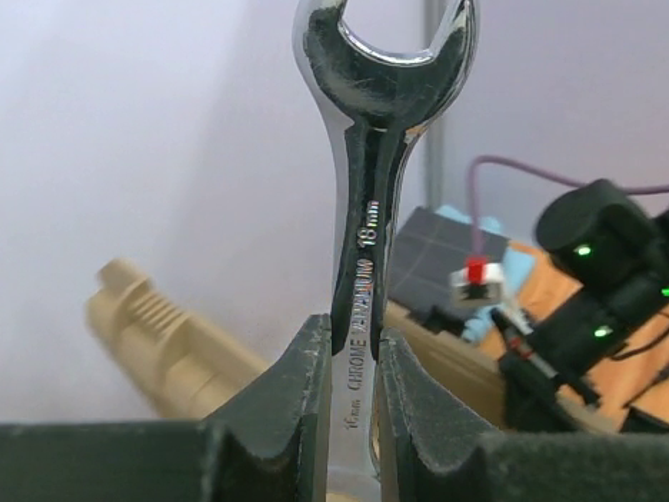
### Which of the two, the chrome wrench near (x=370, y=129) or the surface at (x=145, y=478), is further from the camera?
the chrome wrench near (x=370, y=129)

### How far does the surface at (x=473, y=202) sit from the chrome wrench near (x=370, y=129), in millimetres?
1024 mm

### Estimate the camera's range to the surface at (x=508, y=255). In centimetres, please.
96.1 cm

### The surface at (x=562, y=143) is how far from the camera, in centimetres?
94.3 cm

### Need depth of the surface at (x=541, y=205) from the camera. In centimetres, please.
103.0 cm

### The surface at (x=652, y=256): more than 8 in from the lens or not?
yes

